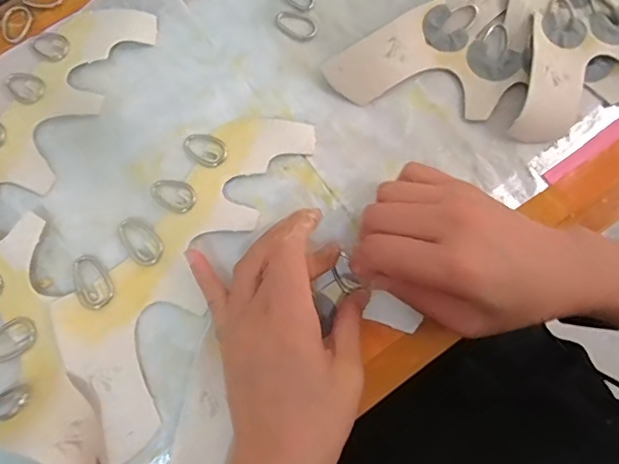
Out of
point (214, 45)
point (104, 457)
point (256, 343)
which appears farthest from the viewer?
point (214, 45)

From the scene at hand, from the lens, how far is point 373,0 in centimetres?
35.4

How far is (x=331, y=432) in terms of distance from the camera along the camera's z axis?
0.845ft

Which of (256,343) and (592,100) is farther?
(592,100)

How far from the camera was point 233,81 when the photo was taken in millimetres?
338

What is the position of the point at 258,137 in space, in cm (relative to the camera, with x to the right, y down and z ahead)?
(-3.4, -6.3, 33.1)

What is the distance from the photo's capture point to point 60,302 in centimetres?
29.9

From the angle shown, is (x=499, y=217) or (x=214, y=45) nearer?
(x=499, y=217)

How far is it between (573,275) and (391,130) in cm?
14.0

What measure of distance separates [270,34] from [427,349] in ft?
0.76

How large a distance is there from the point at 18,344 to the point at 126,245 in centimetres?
8.5

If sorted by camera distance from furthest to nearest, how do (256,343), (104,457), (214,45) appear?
(214,45) → (104,457) → (256,343)

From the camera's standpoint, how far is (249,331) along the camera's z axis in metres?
0.26

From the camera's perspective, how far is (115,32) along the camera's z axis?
1.087 ft

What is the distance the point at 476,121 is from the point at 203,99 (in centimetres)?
18.4

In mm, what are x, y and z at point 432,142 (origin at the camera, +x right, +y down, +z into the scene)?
(82, -60, 342)

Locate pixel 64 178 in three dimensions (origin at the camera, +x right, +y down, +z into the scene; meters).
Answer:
(-0.157, -0.034, 0.319)

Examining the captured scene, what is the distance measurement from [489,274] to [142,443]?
0.21 m

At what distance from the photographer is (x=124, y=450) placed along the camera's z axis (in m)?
0.30

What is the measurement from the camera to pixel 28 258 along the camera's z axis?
299 mm

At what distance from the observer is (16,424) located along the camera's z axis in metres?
0.28

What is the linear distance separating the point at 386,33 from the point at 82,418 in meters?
0.29

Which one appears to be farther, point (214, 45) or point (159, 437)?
point (214, 45)
